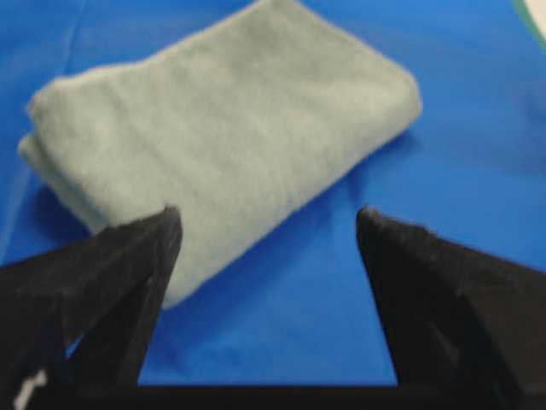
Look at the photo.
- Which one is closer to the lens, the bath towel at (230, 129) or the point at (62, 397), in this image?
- the point at (62, 397)
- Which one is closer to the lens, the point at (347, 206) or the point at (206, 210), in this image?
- the point at (206, 210)
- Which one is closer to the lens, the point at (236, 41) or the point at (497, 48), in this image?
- the point at (236, 41)
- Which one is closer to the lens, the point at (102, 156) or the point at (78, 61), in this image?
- the point at (102, 156)
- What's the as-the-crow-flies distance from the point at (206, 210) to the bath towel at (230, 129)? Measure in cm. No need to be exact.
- 8 cm
